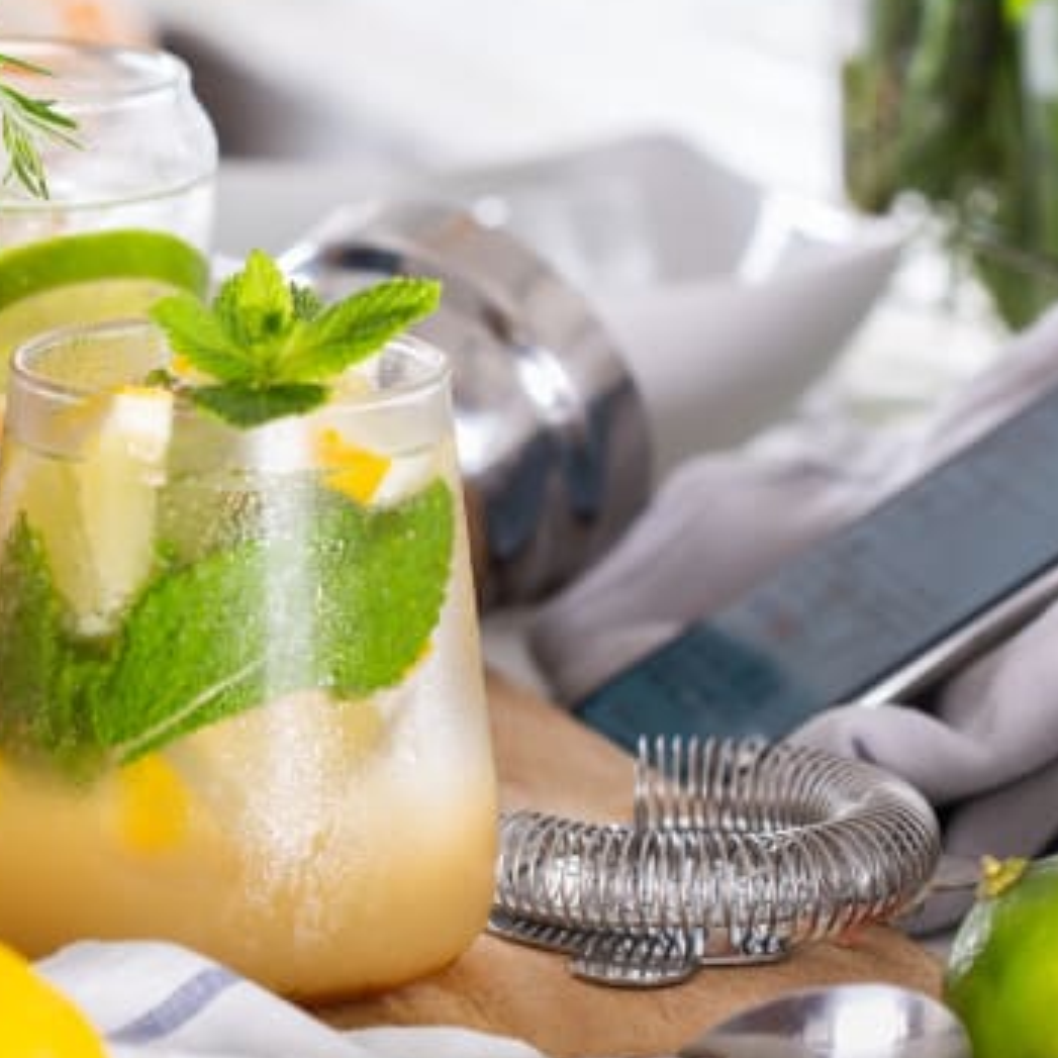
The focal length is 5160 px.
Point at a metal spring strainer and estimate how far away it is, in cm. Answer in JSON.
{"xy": [716, 862], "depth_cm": 77.6}
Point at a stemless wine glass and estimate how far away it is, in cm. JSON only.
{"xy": [34, 289], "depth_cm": 87.1}
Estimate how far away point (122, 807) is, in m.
0.743
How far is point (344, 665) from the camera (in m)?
0.740
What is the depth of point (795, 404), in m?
1.083
